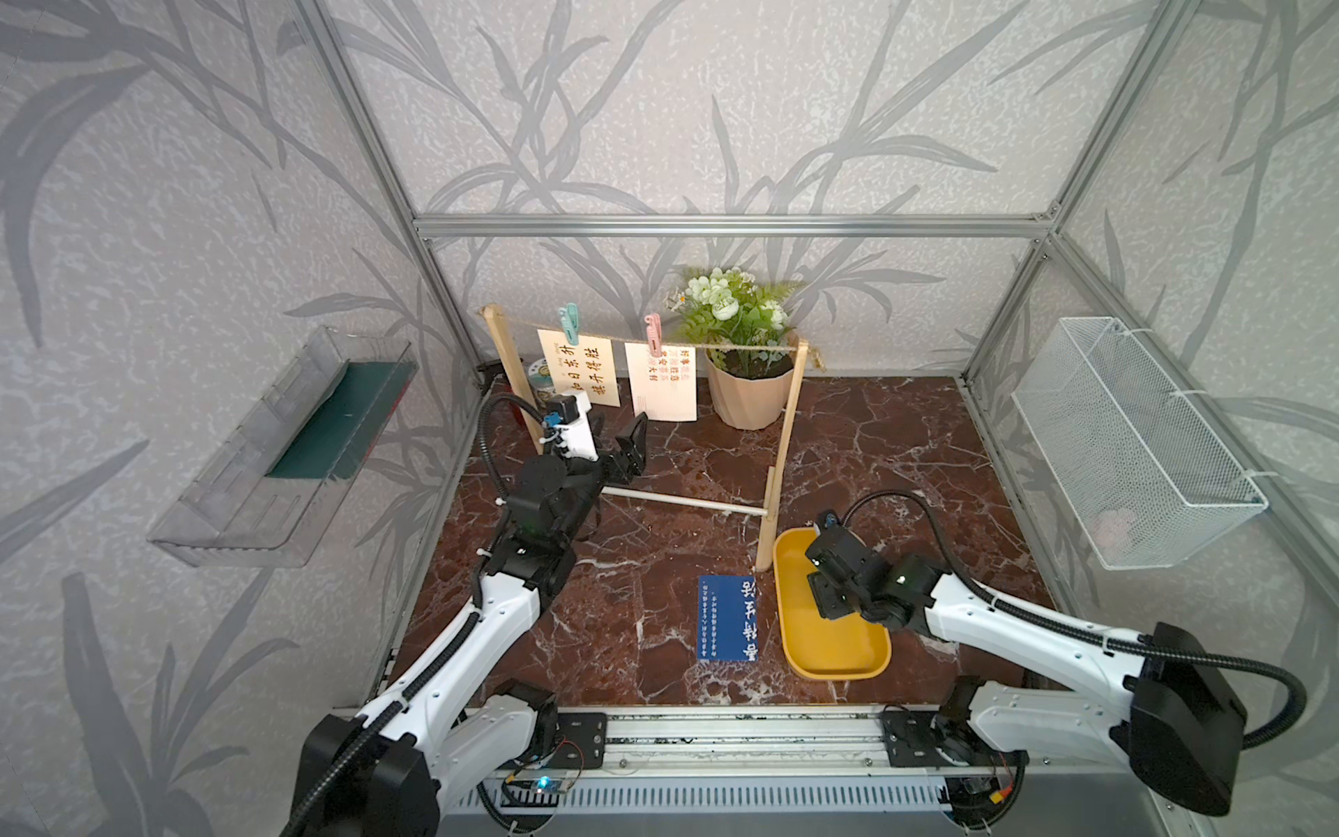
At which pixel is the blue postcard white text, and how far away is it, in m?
(727, 605), 0.879 m
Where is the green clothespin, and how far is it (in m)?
(570, 319), 0.649 m
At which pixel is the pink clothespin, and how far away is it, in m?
(655, 329), 0.636 m
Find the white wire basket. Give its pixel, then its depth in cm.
(1163, 485), 61.6 cm
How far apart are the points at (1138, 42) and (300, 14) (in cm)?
119.6
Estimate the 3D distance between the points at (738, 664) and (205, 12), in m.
1.083
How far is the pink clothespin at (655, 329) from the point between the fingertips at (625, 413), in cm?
16.1
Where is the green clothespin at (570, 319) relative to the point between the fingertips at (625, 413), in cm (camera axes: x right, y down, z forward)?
-5.4, -11.7, -9.9
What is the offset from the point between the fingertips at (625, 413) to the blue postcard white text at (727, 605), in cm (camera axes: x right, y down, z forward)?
15.5, 32.8, 13.1
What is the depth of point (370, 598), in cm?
87.1
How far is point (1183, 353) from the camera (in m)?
0.732
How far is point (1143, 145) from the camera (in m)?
0.792
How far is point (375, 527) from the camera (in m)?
0.885
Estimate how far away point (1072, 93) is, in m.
0.811
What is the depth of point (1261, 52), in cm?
62.8
